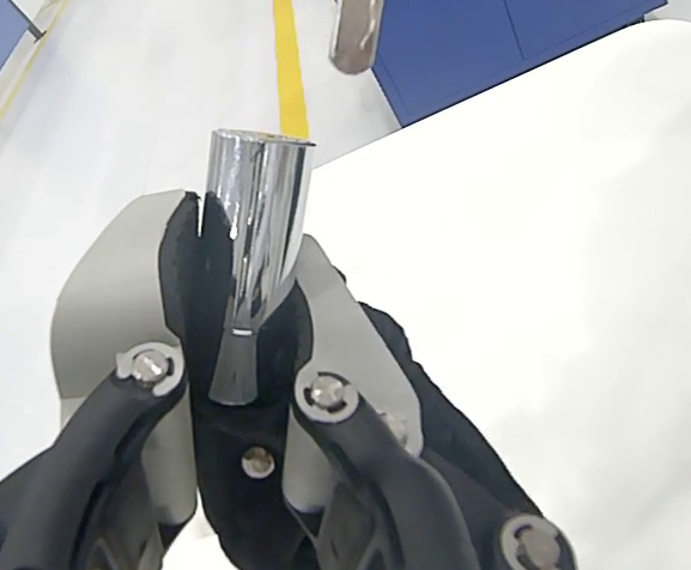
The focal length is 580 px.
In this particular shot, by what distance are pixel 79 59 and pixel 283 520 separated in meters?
4.18

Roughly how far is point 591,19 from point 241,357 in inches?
57.70

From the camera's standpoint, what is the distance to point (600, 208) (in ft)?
1.56

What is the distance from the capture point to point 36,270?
211.6cm

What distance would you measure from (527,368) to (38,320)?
6.176 ft

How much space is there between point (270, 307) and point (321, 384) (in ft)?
0.06

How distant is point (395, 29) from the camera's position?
1285mm

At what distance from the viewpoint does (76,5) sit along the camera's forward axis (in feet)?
15.05

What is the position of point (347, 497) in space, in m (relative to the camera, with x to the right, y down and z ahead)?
(0.000, 0.030, 0.083)

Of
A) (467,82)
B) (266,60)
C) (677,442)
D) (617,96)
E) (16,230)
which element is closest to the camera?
(677,442)

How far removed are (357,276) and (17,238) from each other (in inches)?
92.70

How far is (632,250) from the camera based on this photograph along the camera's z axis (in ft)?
1.46

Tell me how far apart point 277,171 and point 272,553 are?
0.07 metres

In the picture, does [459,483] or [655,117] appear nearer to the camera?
[459,483]

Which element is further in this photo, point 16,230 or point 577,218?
point 16,230

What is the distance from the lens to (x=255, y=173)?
3.97 inches

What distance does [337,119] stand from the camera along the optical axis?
1770 mm

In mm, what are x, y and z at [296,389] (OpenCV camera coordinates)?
(-8, 16, 90)

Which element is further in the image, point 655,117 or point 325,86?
point 325,86

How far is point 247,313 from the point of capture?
102 mm

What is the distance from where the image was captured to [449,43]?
1.33 m

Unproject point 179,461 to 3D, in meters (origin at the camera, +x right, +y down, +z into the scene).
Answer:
(-0.026, 0.028, 0.089)

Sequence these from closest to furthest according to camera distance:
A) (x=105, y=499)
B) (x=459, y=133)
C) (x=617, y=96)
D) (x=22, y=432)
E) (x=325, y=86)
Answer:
(x=105, y=499)
(x=617, y=96)
(x=459, y=133)
(x=22, y=432)
(x=325, y=86)
